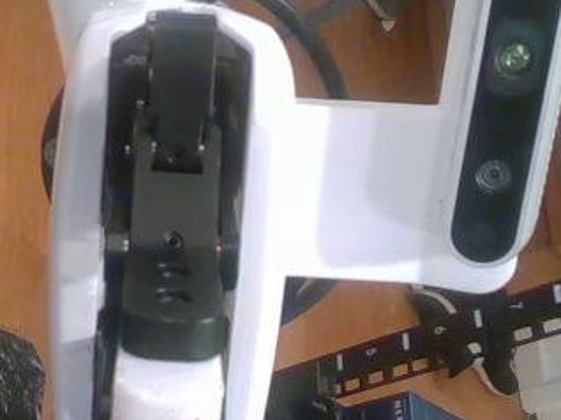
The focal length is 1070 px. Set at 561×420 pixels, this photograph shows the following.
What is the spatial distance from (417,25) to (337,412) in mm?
3512

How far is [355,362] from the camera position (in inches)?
25.53

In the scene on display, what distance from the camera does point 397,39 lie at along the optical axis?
3.864 metres

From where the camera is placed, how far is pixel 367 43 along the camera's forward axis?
11.952 feet

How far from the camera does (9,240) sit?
6.587ft

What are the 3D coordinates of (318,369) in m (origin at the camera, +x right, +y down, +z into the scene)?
(0.023, 0.096, 0.645)

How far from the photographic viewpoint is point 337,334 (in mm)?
2635

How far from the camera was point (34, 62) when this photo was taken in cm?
225.7

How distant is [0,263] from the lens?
1970 mm

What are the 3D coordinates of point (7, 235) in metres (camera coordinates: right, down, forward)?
(-0.516, 0.047, 2.007)

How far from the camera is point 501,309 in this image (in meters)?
0.605

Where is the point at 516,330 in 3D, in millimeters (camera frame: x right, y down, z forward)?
(127, 66, 597)

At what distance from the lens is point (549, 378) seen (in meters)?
3.098
